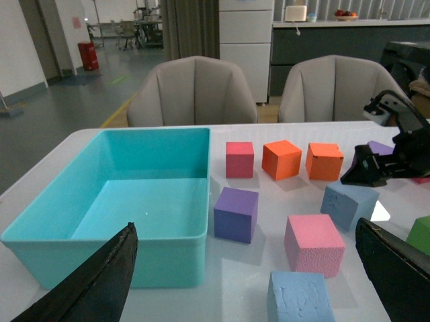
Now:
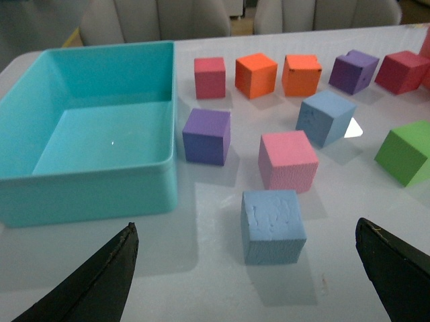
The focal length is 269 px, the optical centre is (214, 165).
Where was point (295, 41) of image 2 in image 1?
[317, 129]
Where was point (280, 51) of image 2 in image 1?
[304, 139]
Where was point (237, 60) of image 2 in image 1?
[264, 145]
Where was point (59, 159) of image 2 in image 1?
[97, 225]
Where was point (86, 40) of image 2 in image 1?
[131, 121]
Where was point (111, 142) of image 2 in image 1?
[145, 213]
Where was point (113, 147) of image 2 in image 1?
[147, 217]
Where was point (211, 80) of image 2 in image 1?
[241, 161]
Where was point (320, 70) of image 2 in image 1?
[342, 157]
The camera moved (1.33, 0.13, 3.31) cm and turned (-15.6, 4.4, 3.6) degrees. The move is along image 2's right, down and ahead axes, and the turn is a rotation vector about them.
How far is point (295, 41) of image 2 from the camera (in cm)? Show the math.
In image 1: (317, 129)
Lens distortion: small
With the camera's turn undone = (317, 129) rotated by (15.6, -4.4, -3.6) degrees = (296, 45)
Shift in y = 45 - 41 = 4 px, too small to triangulate
Depth ≈ 74.3 cm
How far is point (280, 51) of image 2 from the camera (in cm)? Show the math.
In image 1: (304, 139)
Lens distortion: small
With the camera's turn undone = (304, 139) rotated by (15.6, -4.4, -3.6) degrees = (283, 57)
Shift in y = 57 - 51 = 6 px, too small to triangulate
Depth ≈ 69.7 cm
